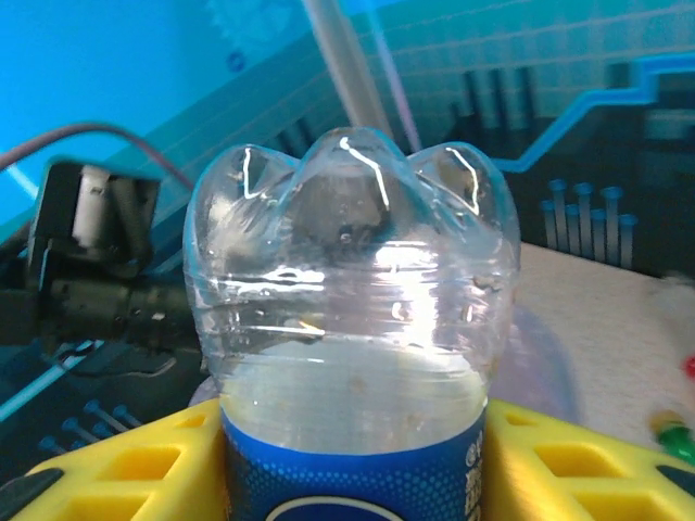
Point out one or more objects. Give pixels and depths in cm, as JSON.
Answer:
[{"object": "blue label", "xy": [353, 473], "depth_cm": 6.1}]

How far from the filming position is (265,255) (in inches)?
3.03

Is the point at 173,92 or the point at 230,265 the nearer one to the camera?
the point at 230,265

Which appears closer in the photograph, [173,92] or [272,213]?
[272,213]

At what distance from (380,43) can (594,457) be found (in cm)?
71.6

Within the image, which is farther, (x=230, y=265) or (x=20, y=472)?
(x=20, y=472)

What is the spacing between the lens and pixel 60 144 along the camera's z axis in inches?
20.82

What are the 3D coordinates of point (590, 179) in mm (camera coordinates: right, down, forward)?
(317, -112, 554)

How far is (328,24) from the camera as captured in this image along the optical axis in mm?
688

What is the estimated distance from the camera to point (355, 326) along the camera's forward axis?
72 millimetres

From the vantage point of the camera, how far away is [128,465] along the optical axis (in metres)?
0.070

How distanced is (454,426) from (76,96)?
24.94 inches

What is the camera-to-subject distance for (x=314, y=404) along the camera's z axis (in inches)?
2.59

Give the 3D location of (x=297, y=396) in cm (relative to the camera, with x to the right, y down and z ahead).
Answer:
(-0.8, 2.1, 6.7)

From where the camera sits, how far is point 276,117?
27.50 inches

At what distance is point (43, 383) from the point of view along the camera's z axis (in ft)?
1.973

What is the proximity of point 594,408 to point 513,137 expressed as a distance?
37.1 cm

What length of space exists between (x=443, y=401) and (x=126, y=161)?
2.068 feet
